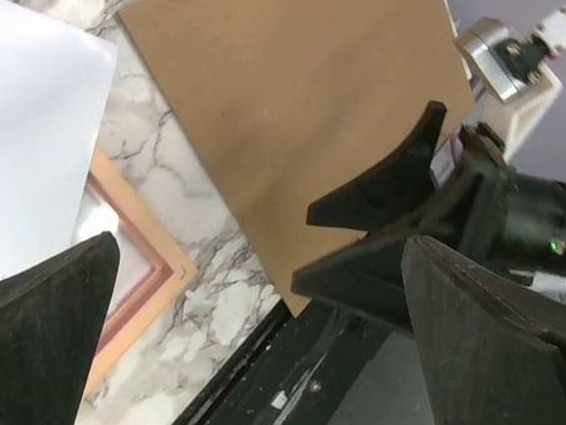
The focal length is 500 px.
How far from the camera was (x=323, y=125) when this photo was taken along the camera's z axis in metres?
0.479

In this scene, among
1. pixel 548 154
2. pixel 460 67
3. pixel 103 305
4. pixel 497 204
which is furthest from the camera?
pixel 548 154

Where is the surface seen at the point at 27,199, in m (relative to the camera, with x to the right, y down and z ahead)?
(-0.164, -0.008, 0.315)

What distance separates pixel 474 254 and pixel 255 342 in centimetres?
26.0

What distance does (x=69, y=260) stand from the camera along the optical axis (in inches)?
4.63

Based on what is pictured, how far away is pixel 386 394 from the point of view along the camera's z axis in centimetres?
57.5

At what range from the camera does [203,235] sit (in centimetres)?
40.3

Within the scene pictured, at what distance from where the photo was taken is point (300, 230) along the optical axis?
0.467 metres

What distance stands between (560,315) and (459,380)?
0.095 feet

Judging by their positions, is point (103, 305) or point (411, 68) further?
point (411, 68)

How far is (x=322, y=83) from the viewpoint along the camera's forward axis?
47.4 cm

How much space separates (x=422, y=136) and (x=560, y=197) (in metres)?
0.093

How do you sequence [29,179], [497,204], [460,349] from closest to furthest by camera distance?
[460,349] < [497,204] < [29,179]

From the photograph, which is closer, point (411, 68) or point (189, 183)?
point (189, 183)

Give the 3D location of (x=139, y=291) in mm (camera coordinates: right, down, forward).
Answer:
(-105, 58, 364)

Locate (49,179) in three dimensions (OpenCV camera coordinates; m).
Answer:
(-0.154, -0.022, 0.323)

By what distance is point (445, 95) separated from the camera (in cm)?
61.6

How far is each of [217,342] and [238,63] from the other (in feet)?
0.771

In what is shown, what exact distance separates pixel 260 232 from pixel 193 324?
3.76 inches

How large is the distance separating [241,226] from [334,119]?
15.0cm

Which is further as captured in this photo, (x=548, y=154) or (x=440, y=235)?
(x=548, y=154)

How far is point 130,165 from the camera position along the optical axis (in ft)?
1.176

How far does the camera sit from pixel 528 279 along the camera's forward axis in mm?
296
